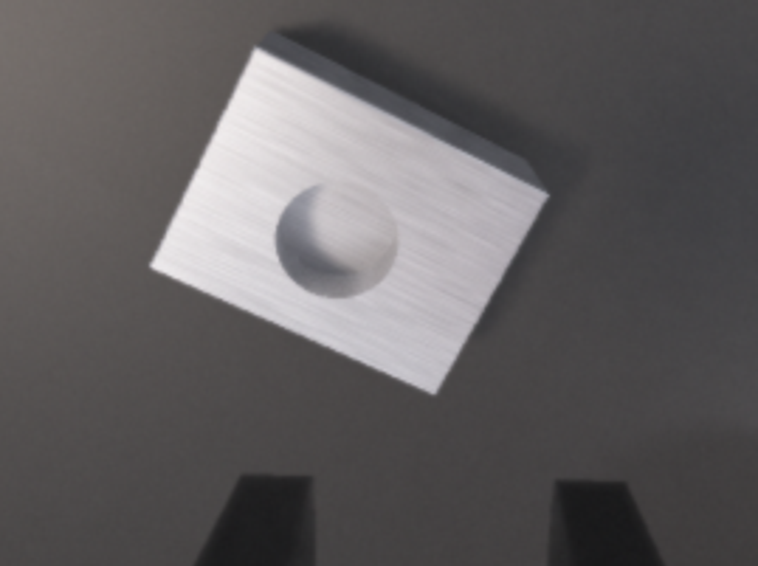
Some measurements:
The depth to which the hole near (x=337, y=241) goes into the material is 1.5 centimeters.
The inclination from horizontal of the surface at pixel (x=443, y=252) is 0°.
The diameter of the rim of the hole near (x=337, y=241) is 2.6 centimeters.
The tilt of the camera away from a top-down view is 20°.
